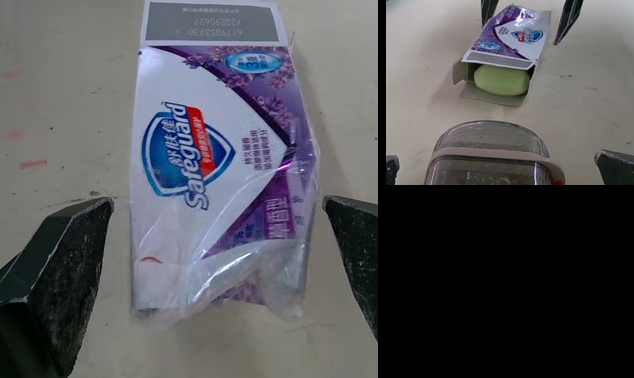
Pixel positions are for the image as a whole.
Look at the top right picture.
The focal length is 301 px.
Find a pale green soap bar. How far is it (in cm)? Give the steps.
Pixel: (500, 79)
Endpoints: (474, 77), (528, 85)
Apparent span = √((528 − 474)² + (85 − 77)²) = 55 px
Actual span ≈ 4.6 cm
Distance from the camera = focal length × actual span / apparent span = 301 × 4.6 / 55 = 25.2 cm
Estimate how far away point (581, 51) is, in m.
0.331
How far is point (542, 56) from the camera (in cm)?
32.2
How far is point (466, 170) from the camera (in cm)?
14.3
